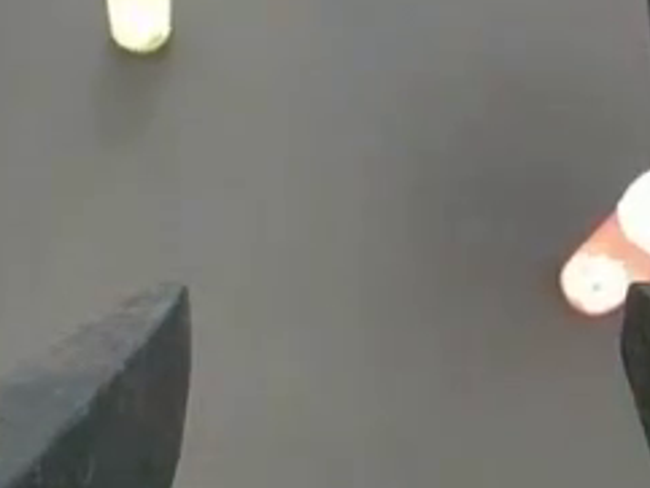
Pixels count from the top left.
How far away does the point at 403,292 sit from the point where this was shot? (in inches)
11.9 inches.
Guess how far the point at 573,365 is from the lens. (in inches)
11.9 inches.
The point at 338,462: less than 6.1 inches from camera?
No.
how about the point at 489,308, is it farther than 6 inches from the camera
Yes.
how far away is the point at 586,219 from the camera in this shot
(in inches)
12.9 inches.
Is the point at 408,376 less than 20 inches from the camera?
Yes.
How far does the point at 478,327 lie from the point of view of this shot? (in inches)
11.9 inches.
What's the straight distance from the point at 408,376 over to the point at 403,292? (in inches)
1.2 inches.
